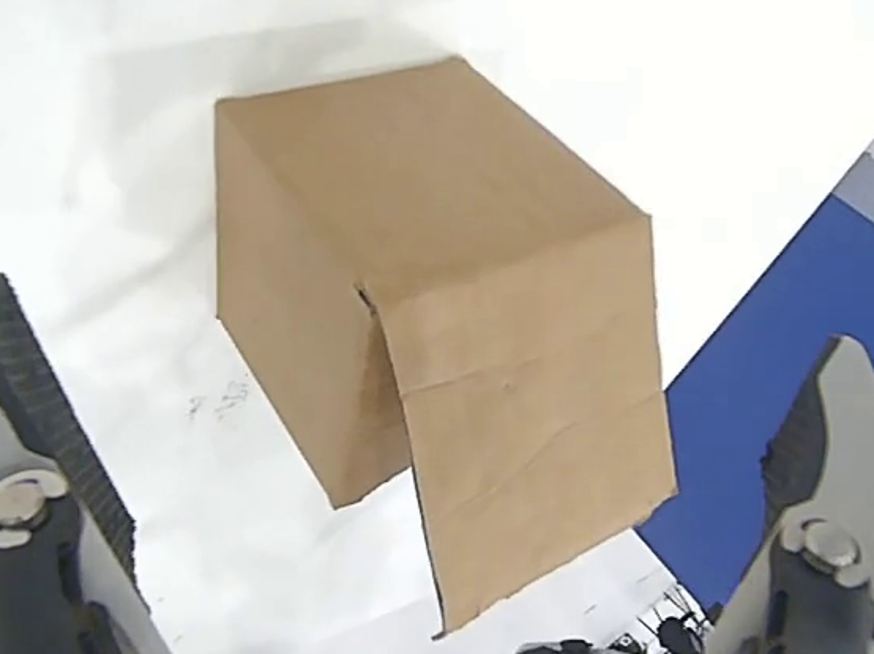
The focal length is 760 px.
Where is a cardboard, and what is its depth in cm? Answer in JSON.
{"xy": [431, 284], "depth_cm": 15.8}
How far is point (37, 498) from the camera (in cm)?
7.7
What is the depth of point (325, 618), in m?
0.51
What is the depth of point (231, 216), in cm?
20.5
